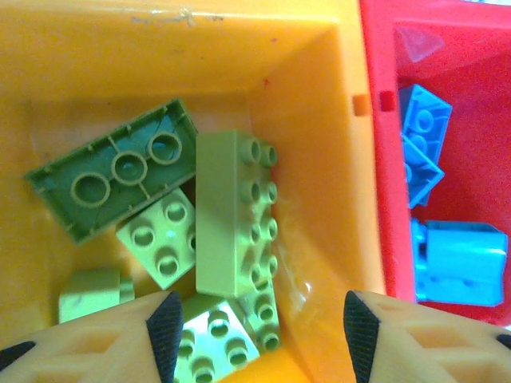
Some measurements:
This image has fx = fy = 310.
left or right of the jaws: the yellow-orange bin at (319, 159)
right
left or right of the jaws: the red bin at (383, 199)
right
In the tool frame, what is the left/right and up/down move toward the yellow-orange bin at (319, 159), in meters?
right by 0.020 meters and up by 0.034 meters
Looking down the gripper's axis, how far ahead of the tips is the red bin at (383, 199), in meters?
about 0.020 meters
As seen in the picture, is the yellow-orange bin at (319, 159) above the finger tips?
yes
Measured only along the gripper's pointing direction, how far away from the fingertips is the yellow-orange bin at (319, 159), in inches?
about 1.4 inches
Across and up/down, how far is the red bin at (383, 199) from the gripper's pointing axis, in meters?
right by 0.039 meters and up by 0.025 meters
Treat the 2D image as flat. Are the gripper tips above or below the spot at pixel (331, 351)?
above
